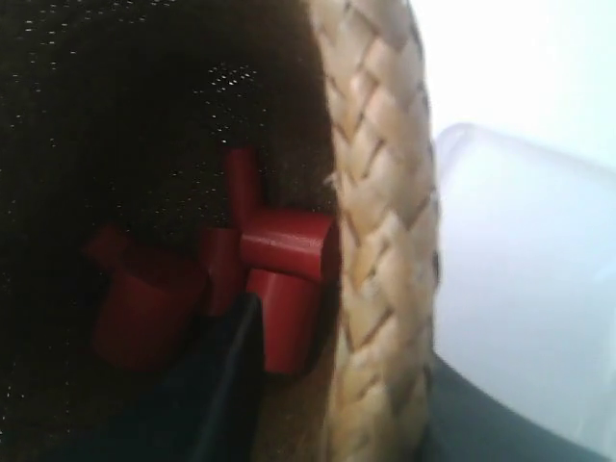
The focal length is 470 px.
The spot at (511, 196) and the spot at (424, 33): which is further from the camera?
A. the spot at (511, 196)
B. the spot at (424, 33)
B
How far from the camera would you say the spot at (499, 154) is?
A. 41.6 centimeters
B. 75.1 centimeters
A
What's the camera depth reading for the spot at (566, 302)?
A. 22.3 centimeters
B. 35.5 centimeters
B
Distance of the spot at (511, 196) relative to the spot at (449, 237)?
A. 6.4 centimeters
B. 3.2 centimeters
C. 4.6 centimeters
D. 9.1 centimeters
A
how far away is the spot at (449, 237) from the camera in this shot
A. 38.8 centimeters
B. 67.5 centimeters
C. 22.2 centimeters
A
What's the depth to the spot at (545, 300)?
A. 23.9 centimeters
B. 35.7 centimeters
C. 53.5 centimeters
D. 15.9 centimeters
B
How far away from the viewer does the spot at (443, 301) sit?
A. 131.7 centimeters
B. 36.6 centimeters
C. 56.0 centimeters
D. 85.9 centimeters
B
